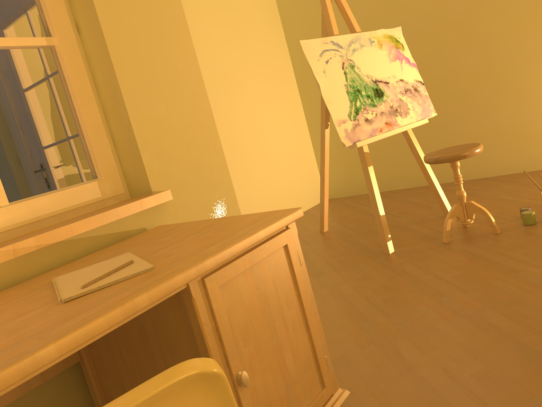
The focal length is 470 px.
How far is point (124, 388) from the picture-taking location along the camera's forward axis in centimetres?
140

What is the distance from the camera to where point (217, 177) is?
2.14 m

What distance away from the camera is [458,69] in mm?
4289

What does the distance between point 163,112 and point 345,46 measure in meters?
1.67

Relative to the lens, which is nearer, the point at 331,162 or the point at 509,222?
the point at 509,222

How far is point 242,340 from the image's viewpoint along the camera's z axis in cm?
117

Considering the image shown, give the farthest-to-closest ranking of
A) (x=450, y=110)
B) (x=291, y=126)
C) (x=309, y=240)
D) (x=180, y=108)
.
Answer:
(x=291, y=126) > (x=450, y=110) > (x=309, y=240) > (x=180, y=108)

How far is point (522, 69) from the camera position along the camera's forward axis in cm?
400

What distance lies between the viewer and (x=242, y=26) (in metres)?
4.65

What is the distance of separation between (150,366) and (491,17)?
4.07 metres

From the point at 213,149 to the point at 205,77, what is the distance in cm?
223

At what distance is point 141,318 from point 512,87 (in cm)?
397

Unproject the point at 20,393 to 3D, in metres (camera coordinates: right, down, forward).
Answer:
(-0.71, 0.53, 1.32)

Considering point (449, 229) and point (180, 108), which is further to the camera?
point (449, 229)

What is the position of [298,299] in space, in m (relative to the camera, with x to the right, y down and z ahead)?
(0.08, 0.28, 1.37)

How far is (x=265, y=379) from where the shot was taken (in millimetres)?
1220

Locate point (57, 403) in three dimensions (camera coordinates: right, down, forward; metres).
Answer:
(-0.67, 0.62, 1.47)

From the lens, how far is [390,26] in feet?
14.9

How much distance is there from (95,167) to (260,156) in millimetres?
2892

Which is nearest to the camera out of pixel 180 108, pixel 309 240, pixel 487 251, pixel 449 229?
pixel 180 108

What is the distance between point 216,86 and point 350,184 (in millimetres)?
1909

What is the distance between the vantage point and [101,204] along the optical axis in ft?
6.01
